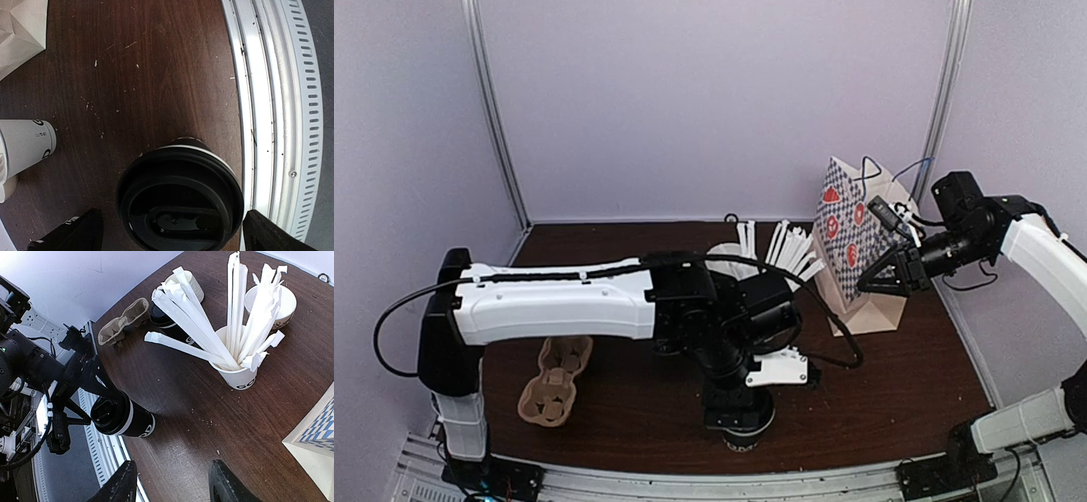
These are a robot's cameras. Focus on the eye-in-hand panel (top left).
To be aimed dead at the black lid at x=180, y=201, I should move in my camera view up.
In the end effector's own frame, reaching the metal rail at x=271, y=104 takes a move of 12.3 cm right, 3.6 cm up and 12.9 cm forward.
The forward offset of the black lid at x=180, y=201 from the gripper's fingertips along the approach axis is 0.6 cm.
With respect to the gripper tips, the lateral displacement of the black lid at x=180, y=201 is 0.4 cm right.
